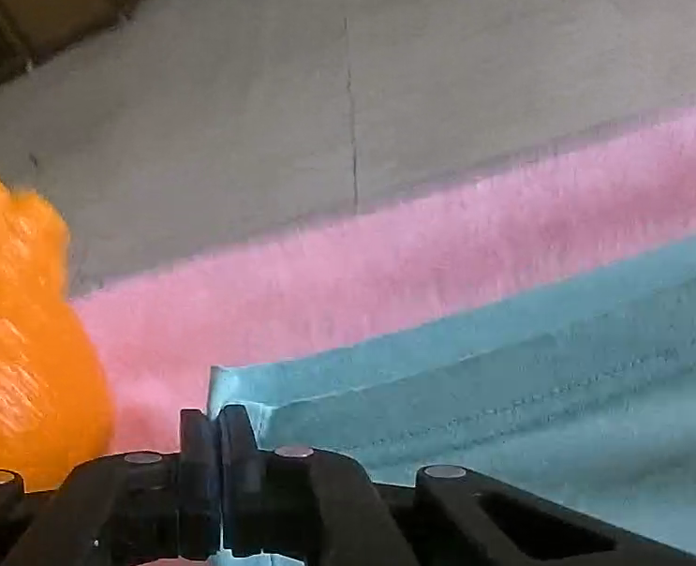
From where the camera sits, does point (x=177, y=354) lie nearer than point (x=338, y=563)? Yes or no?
No.

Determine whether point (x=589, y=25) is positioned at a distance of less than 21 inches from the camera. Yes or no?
No.

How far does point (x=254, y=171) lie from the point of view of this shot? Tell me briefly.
39.2 inches.

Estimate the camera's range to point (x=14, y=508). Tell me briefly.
Close to 3.3 inches.

